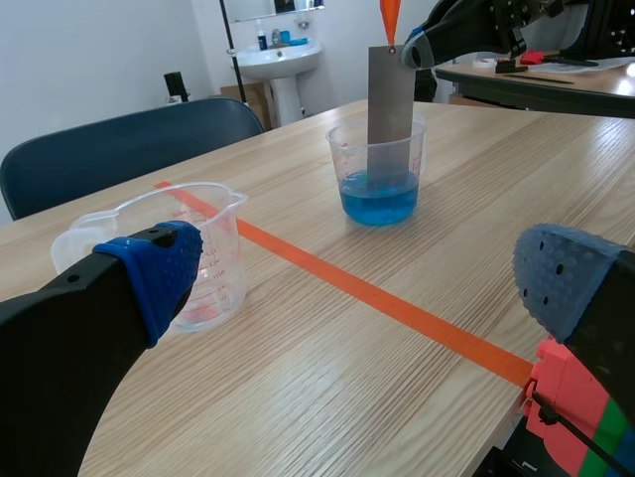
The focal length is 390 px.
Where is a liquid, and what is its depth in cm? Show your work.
Position in the image: (382, 206)
Edges: (342, 197), (417, 200)
Span in pixels = √((417 − 342)² + (200 − 197)²) = 75 px
Real span ≈ 7.4 cm
Distance from the camera = focal length × real span ÷ span in pixels = 390 × 7.4 ÷ 75 = 38.5 cm
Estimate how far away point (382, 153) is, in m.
0.33
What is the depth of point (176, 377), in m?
0.25
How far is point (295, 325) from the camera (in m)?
0.28
